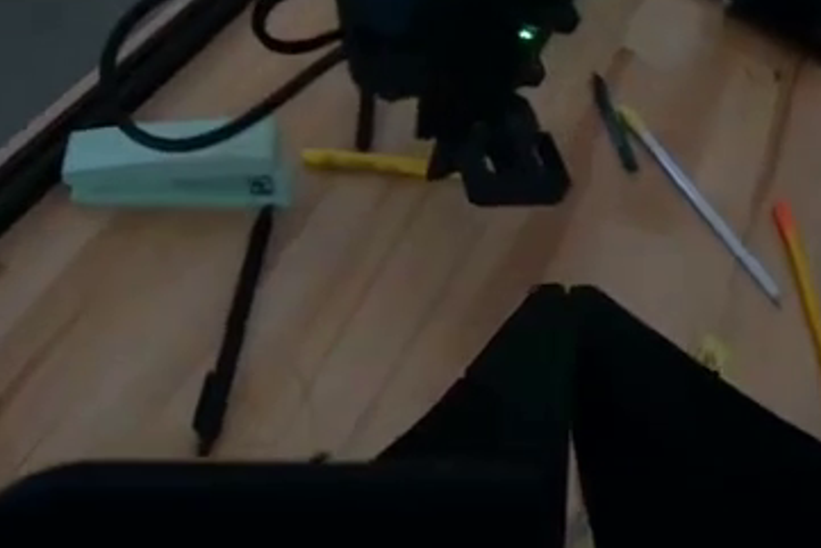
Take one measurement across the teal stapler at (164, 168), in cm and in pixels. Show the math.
Actual size ≈ 11.7 cm
Opposite edges: (62, 174), (284, 162)
Apparent size = sqrt((284 - 62)^2 + (174 - 162)^2) = 222 px
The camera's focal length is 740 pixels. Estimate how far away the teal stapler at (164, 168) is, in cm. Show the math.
Distance = focal length * actual size / apparent size = 740 * 11.7 / 222 = 39.0 cm
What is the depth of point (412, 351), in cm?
41.8
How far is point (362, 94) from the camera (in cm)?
49.8
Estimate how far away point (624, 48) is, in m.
0.591
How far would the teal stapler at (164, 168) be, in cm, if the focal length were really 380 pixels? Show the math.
Distance = focal length * actual size / apparent size = 380 * 11.7 / 222 = 20.0 cm
